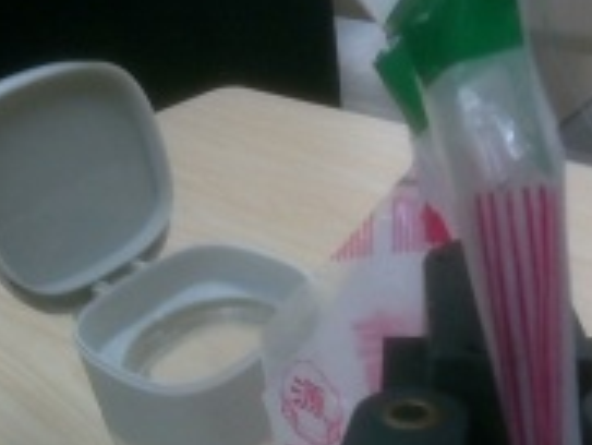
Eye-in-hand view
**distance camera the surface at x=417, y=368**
Depth: 8.6 centimetres.

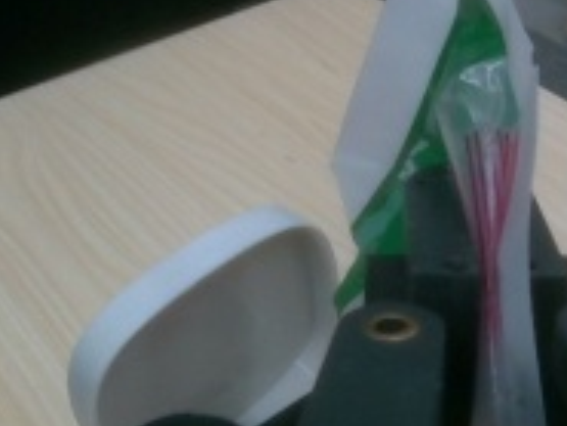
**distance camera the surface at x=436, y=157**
Depth: 10.9 centimetres.

